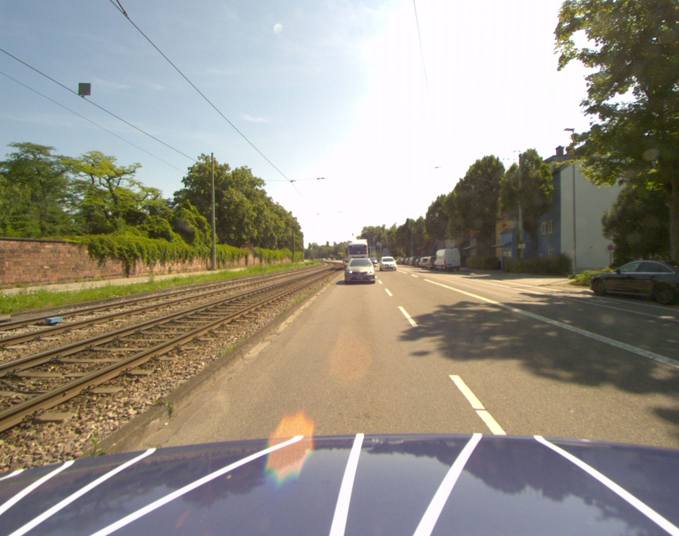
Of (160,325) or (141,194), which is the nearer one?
(160,325)

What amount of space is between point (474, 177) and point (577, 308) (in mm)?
32331

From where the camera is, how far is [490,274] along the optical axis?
30.9 meters

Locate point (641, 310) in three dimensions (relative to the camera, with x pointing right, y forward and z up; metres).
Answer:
(9.33, 10.17, -1.30)

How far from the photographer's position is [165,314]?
10759 mm

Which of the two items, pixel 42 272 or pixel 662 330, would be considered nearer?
pixel 662 330

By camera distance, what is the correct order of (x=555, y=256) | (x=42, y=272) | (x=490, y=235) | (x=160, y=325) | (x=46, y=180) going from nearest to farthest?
1. (x=160, y=325)
2. (x=42, y=272)
3. (x=555, y=256)
4. (x=490, y=235)
5. (x=46, y=180)

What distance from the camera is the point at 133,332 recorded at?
27.2 ft

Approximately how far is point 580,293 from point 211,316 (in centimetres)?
1524

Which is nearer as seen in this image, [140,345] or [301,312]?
[140,345]

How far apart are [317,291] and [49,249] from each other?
496 inches

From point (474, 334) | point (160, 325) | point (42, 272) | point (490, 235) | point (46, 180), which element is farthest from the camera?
point (46, 180)

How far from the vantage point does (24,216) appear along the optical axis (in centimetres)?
6509

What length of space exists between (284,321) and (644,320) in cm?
906

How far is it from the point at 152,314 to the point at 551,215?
110 feet

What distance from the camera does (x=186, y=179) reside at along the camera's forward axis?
55626mm

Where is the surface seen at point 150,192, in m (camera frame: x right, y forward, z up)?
(-21.59, 41.30, 8.73)

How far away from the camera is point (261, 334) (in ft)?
25.1

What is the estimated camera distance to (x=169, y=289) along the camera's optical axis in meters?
16.4

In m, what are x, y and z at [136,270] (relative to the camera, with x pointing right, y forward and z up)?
(-12.81, 23.03, -0.14)

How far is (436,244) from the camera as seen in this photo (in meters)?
73.6

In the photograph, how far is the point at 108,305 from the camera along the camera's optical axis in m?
12.3

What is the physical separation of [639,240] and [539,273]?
11.2m
